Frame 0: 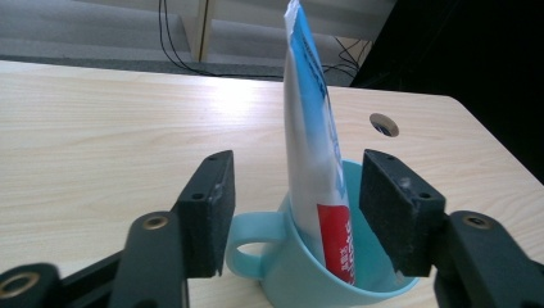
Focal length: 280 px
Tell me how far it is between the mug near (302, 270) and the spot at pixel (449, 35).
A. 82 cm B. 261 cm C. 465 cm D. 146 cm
D
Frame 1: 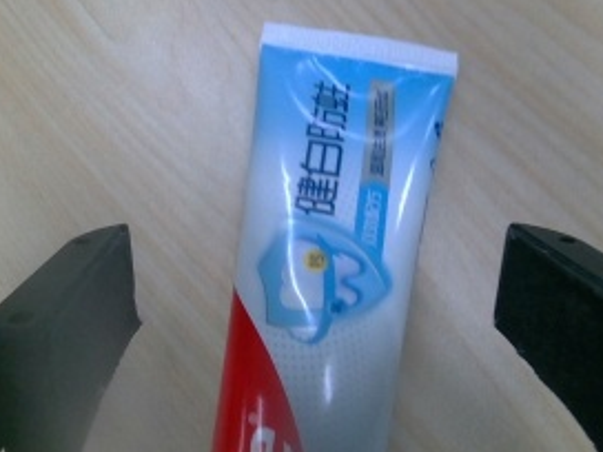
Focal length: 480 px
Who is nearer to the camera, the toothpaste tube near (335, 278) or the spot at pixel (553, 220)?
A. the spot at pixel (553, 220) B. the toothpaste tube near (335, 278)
B
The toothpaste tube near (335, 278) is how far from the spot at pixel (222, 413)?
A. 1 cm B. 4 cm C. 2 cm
B
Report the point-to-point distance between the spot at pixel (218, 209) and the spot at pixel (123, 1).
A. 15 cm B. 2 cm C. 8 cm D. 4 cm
C
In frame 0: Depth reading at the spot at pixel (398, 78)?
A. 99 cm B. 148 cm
B
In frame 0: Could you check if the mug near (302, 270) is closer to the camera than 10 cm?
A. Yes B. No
B
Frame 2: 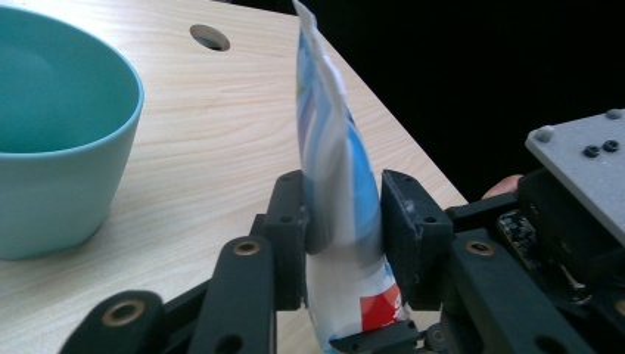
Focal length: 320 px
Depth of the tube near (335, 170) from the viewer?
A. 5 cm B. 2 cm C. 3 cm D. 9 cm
D
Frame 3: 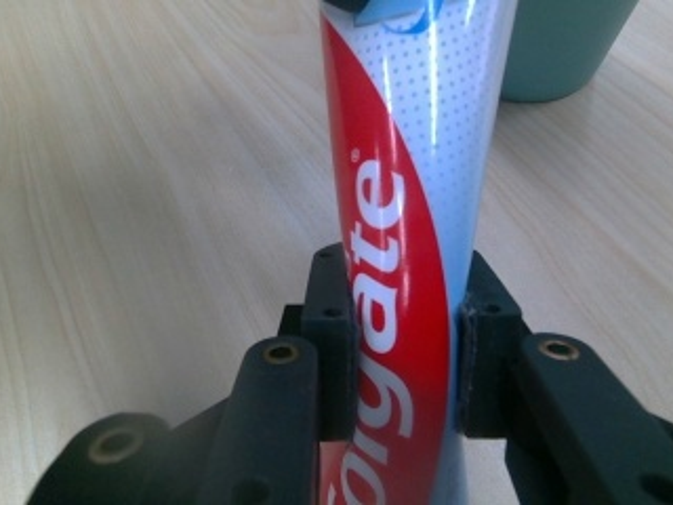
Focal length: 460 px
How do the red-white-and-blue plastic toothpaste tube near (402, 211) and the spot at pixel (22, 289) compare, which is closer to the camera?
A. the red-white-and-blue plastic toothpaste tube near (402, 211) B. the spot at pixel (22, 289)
A
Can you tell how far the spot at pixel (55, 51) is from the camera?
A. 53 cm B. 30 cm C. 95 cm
B
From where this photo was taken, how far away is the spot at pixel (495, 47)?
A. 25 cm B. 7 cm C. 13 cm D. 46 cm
B
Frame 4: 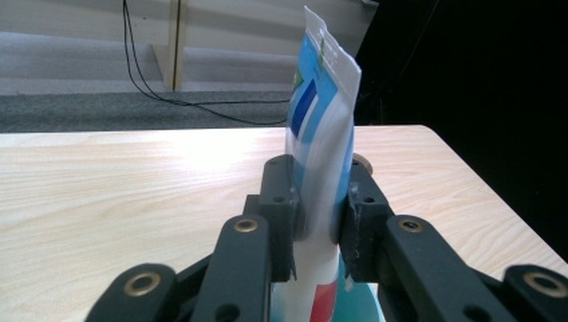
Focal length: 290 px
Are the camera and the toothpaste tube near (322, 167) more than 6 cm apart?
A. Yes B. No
A
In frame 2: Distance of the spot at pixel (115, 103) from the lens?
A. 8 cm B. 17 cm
B
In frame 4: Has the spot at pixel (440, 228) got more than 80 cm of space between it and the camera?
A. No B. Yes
A
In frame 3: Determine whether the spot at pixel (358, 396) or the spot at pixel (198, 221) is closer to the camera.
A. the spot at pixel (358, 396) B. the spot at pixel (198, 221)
A
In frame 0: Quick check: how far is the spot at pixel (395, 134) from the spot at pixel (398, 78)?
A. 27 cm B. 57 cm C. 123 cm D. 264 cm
C
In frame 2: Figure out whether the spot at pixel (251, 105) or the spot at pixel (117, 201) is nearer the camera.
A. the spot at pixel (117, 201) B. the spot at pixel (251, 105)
A
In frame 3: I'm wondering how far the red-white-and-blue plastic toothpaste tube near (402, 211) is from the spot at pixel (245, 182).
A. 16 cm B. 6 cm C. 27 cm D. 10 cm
A
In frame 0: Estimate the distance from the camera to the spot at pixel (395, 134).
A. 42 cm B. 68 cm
A
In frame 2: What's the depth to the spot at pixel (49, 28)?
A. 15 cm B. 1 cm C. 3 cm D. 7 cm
A
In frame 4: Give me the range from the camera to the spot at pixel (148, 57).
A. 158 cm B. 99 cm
A
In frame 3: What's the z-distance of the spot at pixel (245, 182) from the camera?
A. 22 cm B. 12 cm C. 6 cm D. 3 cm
A
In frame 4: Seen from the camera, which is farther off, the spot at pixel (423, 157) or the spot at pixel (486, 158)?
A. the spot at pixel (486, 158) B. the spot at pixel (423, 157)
A
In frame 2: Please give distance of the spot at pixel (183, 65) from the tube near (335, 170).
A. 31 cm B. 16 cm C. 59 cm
A
